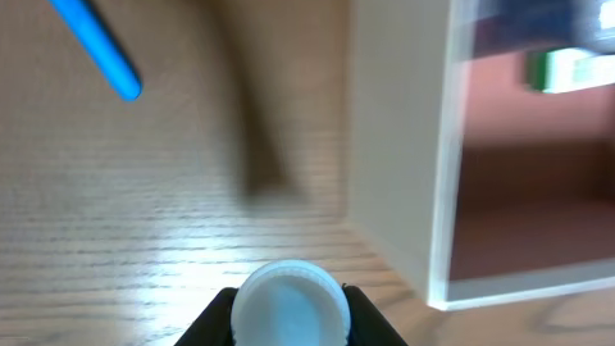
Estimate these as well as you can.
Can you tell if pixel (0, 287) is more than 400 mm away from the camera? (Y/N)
N.

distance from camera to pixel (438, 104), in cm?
Estimated at 15.3 cm.

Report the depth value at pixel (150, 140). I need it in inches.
Its depth is about 8.0 in.

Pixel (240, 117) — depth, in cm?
Somewhere near 21.4 cm.

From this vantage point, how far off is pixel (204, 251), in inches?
The depth is 8.9 in.

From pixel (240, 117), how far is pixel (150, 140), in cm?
~4.6 cm

